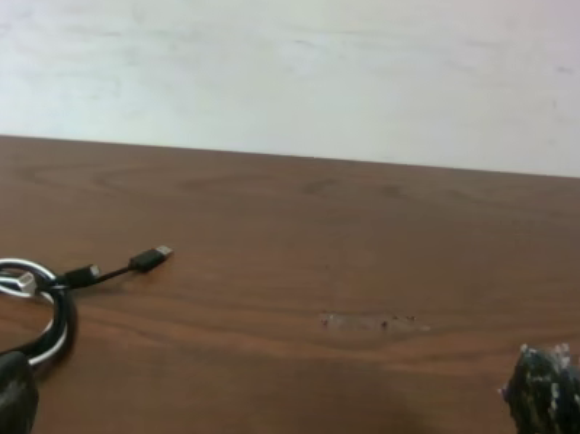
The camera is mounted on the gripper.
What's the distance from my viewpoint to point (569, 41)? Tell me briefly.
Roughly 532 mm from the viewpoint.
What's the distance from my viewpoint to point (189, 131)? Tell me briefly.
Roughly 601 mm from the viewpoint.
What's the distance from my viewpoint to point (506, 344)? Tell me briefly.
Roughly 342 mm from the viewpoint.
What's the distance from my viewpoint to point (60, 410)? Tell me briefly.
Roughly 268 mm from the viewpoint.
What's the distance from my viewpoint to point (50, 124)? Tell me briefly.
Roughly 605 mm from the viewpoint.
What's the distance from my viewpoint to point (574, 186)? Tell me briefly.
Roughly 582 mm from the viewpoint.
camera to point (494, 172) distance pls
Tell me briefly.
The camera is 601 mm from point (494, 172).
Distance, point (60, 410) to point (569, 41)? Tell me briefly.
Close to 596 mm.
